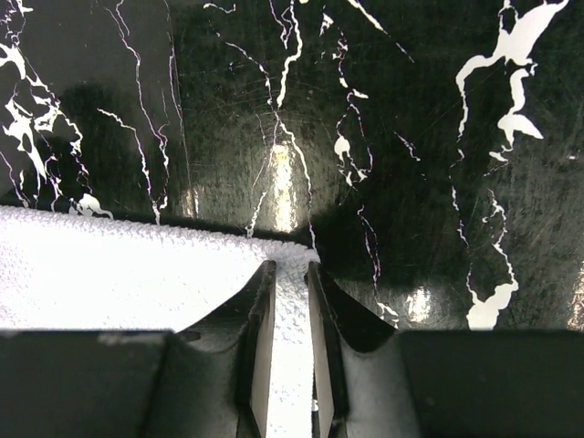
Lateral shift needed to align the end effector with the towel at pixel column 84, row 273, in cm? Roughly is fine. Around 11 centimeters to the left.
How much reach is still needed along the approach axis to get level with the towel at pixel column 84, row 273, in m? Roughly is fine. 0.02 meters or so.
